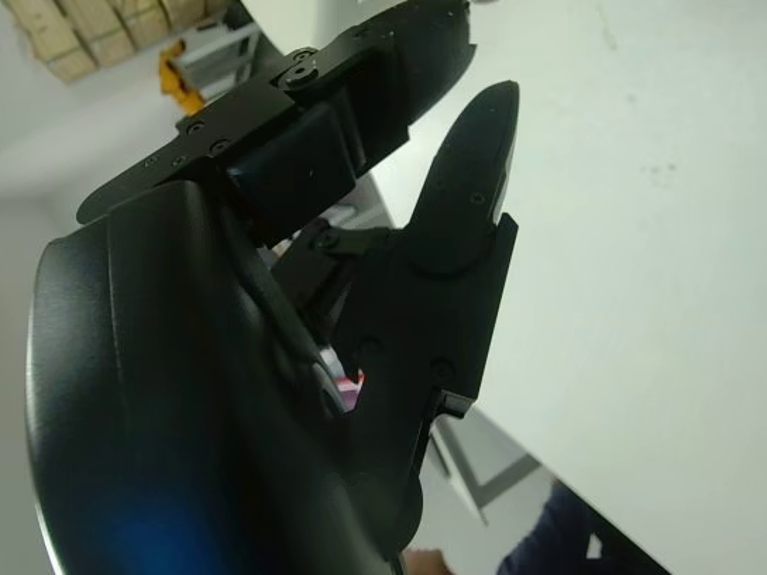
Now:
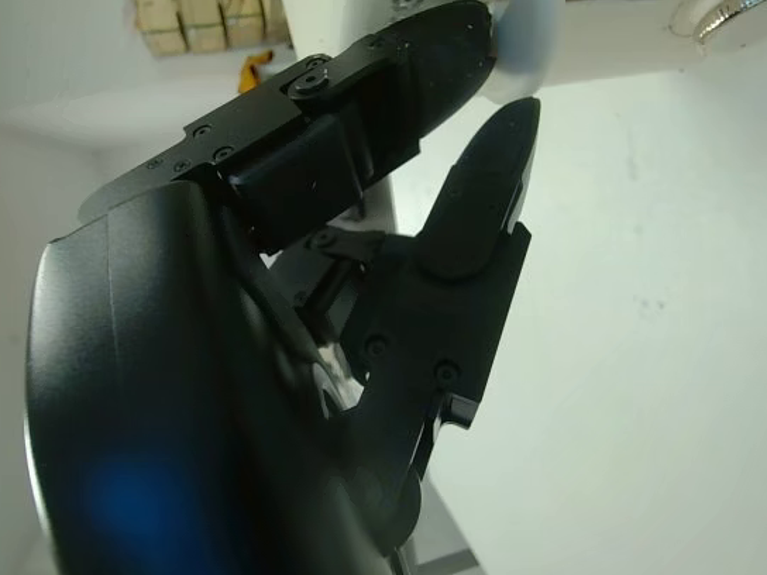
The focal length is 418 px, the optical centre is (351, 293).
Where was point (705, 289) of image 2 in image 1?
[712, 137]
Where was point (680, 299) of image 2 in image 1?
[688, 155]
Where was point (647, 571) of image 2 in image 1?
[712, 420]
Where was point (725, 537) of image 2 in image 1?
out of view
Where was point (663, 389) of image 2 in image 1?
[690, 247]
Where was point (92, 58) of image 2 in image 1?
[4, 104]
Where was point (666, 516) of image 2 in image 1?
[719, 364]
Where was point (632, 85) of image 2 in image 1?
out of view
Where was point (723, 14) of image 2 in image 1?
out of view
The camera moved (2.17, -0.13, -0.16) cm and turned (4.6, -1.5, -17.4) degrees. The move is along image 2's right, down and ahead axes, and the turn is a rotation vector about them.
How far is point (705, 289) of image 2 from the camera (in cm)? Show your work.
Match in image 1: (712, 137)
Lens distortion: small
Without the rotation = (712, 137) rotated by (-4.6, 1.5, 17.4) degrees = (751, 287)
Disparity in x = 751 − 705 = 46 px
Pixels from centre = 751 − 351 = 400 px
Depth = (focal length × move right − pixels from centre × move ahead) / disparity = (418 × 2.17 − 400 × (-0.16)) / 46 = (907.06 − (-64)) / 46 = 971.06 / 46 = 21.1 cm
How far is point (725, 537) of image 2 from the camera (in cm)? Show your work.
Match in image 1: out of view, so can't triangulate
Depth by eye ≈ 22.2 cm
